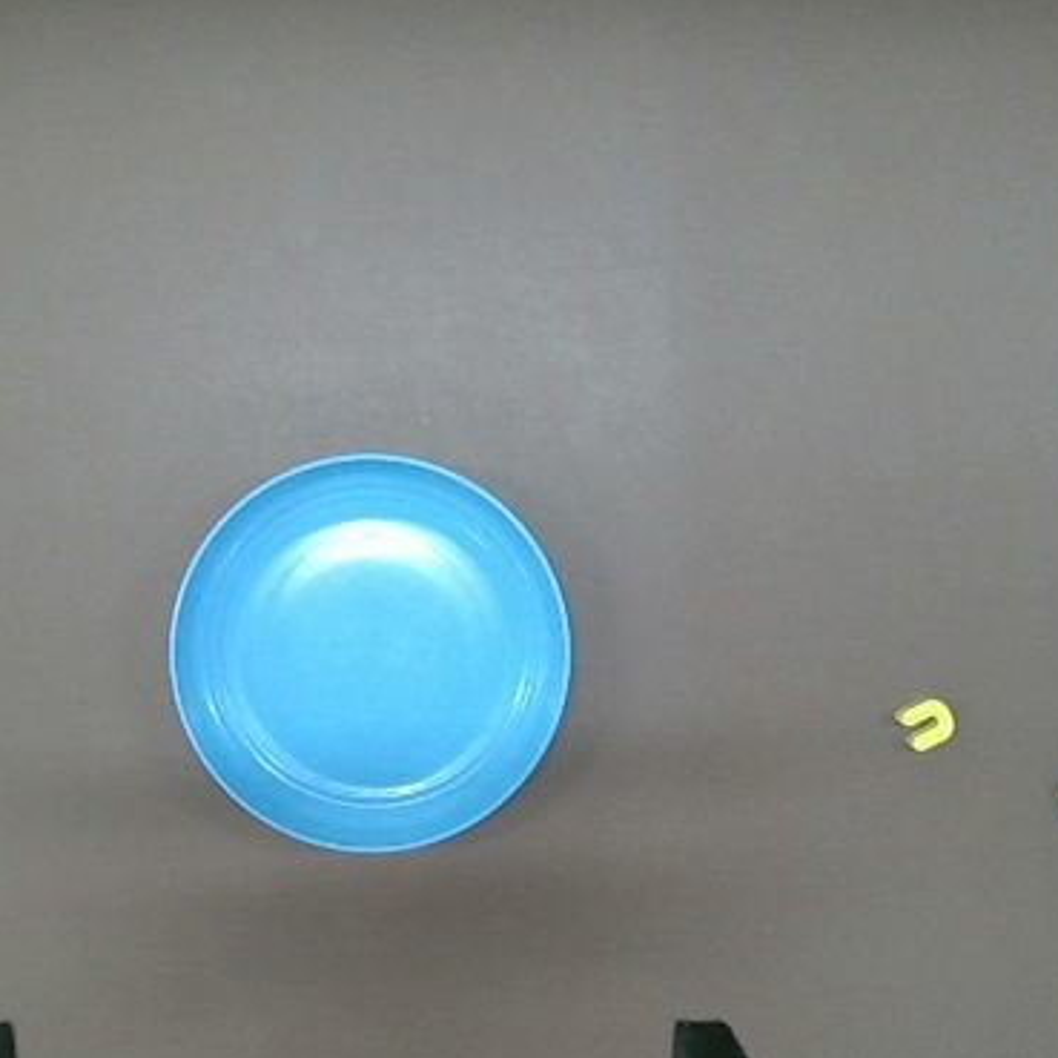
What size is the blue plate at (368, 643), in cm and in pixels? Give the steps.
Physical span ≈ 19.8 cm
Edges: (170, 653), (569, 653)
Span in pixels = 569 − 170 = 399 px
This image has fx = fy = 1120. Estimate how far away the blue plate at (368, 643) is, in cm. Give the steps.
Depth = focal length × physical span / span in pixels = 1120 × 19.8 / 399 = 55.6 cm
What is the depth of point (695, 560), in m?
0.57
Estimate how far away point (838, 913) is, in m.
0.58
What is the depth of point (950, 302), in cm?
55.2
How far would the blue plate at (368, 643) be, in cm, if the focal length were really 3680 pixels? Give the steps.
Depth = focal length × physical span / span in pixels = 3680 × 19.8 / 399 = 182.6 cm
